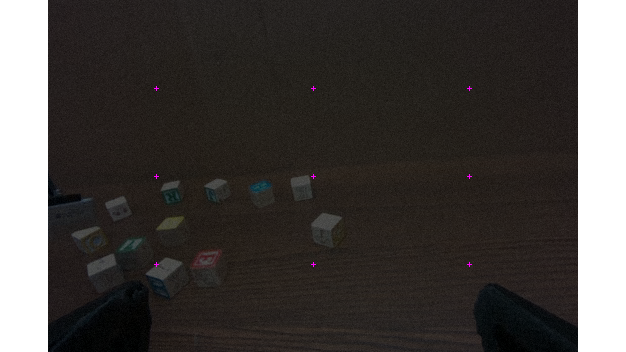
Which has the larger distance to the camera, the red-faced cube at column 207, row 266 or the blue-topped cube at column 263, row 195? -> blue-topped cube
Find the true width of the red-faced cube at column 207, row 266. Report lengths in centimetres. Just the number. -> 4.0
